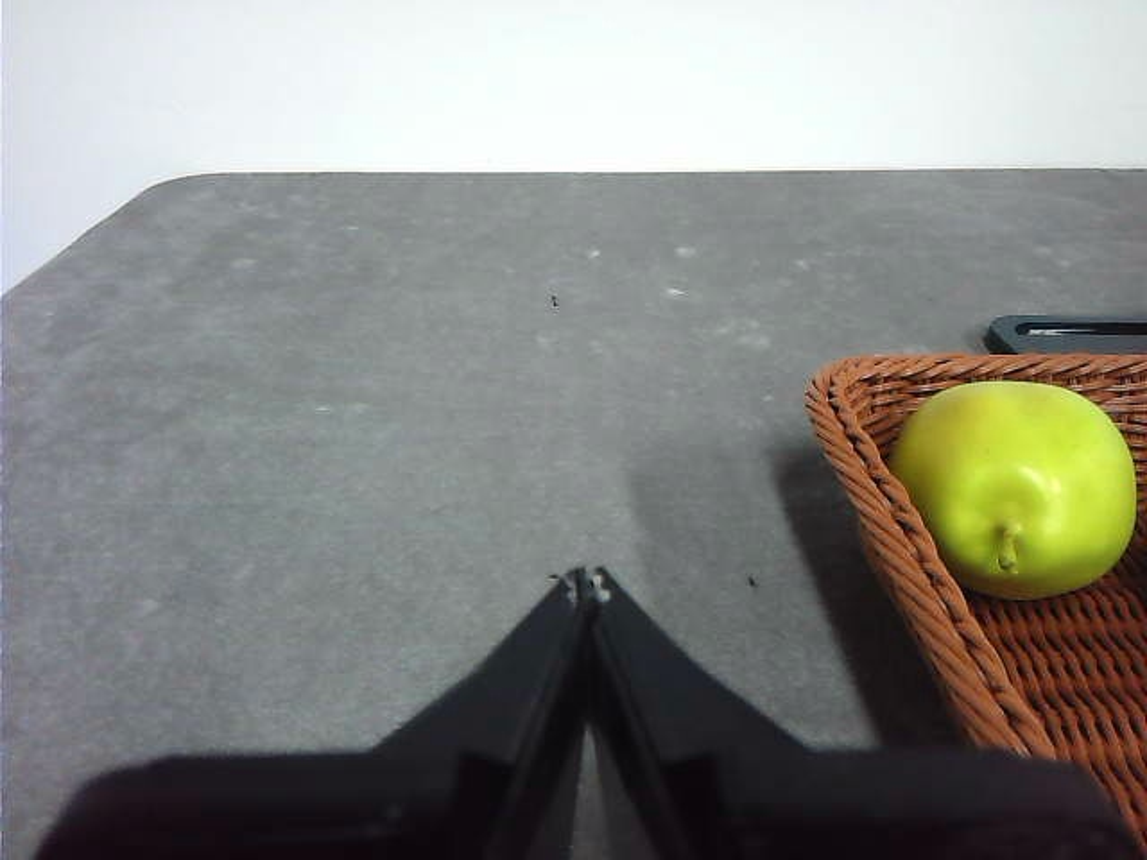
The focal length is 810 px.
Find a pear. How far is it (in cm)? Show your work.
Location: (1017, 486)
Endpoints: (964, 384), (1086, 584)
Span in pixels = √((1086 − 964)² + (584 − 384)²) = 234 px
Actual span ≈ 7.1 cm
Distance from the camera = focal length × actual span ÷ span in pixels = 810 × 7.1 ÷ 234 = 24.6 cm
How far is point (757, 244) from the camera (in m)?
0.59
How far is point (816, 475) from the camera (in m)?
0.36
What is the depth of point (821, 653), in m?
0.27
